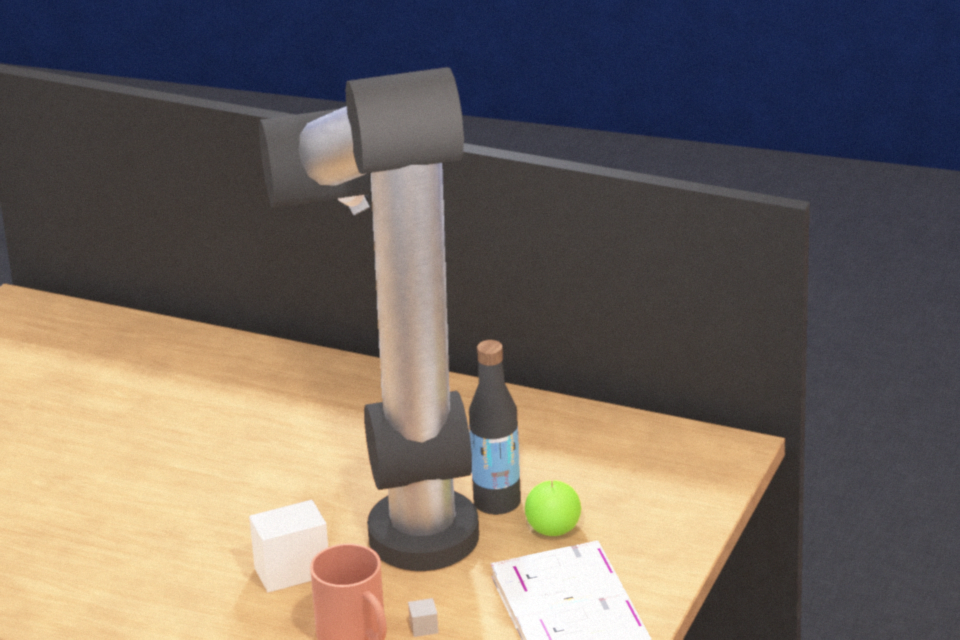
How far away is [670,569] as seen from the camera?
144.54 inches

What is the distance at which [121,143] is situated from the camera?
13.487ft

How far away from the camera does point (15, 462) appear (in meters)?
3.92

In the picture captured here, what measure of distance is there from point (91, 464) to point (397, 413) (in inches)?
20.34

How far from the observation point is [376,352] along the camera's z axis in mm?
4130

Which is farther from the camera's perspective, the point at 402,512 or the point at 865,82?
the point at 865,82

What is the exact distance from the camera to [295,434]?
12.932 ft

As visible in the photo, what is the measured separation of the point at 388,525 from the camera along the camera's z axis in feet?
12.17

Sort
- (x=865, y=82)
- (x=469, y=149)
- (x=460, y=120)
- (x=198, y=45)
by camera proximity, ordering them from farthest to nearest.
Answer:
(x=198, y=45)
(x=865, y=82)
(x=469, y=149)
(x=460, y=120)

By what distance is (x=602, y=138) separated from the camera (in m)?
6.19

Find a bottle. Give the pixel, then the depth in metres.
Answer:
(494, 437), 3.714 metres

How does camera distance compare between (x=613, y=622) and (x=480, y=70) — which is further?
(x=480, y=70)

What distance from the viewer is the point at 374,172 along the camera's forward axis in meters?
3.38

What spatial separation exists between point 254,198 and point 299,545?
2.011 ft

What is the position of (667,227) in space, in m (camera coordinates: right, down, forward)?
(0.237, -0.117, 3.833)

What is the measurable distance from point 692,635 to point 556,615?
0.64 metres

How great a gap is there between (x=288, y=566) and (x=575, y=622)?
14.18 inches

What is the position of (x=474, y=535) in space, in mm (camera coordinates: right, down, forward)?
(-7, 263, 3707)
